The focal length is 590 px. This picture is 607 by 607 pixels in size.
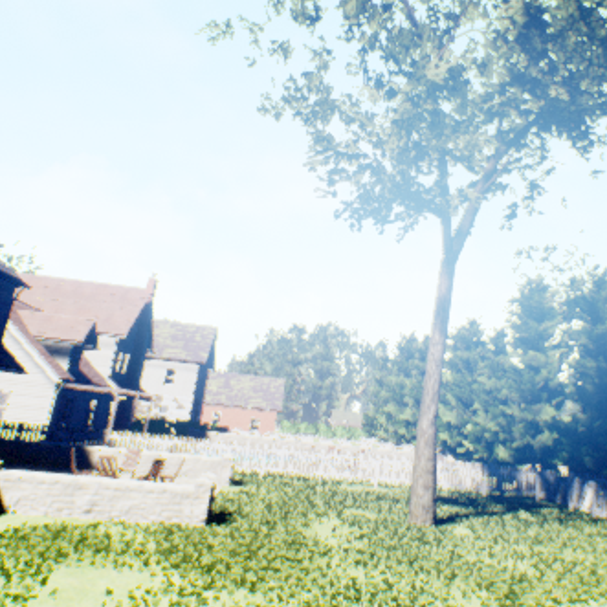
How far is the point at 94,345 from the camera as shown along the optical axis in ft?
124

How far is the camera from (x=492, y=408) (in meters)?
40.2

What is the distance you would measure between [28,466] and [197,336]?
4195 centimetres

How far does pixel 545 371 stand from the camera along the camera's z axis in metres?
37.1

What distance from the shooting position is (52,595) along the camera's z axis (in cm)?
1024

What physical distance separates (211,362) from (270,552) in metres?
59.1

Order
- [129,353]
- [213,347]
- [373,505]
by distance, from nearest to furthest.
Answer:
[373,505], [129,353], [213,347]

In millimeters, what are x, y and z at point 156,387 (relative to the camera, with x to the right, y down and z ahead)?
(-13932, 7652, 61821)

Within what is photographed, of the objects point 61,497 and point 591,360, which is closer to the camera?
point 61,497

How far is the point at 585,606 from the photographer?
11.2m

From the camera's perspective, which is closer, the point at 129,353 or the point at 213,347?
the point at 129,353

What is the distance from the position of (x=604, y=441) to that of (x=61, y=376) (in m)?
28.7

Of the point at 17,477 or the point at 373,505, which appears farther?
the point at 373,505

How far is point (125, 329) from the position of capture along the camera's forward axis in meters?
44.4

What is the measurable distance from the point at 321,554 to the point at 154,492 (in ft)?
15.1

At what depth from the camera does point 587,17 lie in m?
14.9

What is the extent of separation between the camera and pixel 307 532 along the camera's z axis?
15.9 meters

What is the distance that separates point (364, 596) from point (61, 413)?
28.0 m

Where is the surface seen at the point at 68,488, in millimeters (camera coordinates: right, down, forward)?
(-5423, 4206, 15511)

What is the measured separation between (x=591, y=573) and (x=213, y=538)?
28.0ft

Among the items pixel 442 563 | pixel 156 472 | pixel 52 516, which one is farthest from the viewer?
pixel 156 472

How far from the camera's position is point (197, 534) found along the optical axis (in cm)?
1412

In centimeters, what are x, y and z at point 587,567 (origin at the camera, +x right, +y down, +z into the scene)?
(674, 605, 1403)
